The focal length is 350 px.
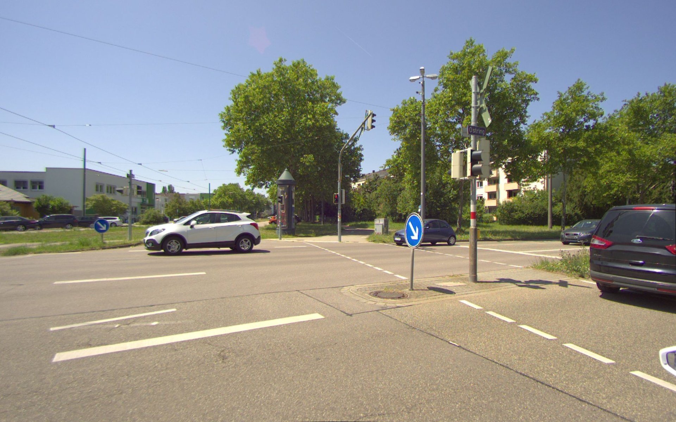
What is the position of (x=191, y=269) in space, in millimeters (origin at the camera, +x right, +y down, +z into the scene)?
(-3714, 1331, 8611)

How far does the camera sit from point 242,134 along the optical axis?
32012mm

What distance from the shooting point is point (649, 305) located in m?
5.42

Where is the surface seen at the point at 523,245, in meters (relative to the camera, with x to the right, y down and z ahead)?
(8.10, 1.36, 15.38)

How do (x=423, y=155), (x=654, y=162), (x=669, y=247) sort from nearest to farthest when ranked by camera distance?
(x=669, y=247) → (x=423, y=155) → (x=654, y=162)

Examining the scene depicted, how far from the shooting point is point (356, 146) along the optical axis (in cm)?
3522

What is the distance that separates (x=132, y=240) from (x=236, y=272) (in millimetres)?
11291

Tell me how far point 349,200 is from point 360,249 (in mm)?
52723

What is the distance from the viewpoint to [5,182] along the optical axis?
5848 cm

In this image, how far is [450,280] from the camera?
7.21m

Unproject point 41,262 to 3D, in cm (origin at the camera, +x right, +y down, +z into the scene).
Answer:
(-817, 130, 946)

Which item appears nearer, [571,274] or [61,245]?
[571,274]

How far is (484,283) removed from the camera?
22.9ft

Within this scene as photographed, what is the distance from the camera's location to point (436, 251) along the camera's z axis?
12.6 meters

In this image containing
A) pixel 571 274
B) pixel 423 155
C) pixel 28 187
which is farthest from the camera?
pixel 28 187

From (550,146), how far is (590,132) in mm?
3388

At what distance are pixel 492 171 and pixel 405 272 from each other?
66.2 m

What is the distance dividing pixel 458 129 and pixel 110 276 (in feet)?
26.4

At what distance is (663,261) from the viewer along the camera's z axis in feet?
16.1

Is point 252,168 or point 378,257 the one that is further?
point 252,168

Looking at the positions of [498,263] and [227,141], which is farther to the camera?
[227,141]

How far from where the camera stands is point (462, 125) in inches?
289

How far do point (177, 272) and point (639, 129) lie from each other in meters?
51.2
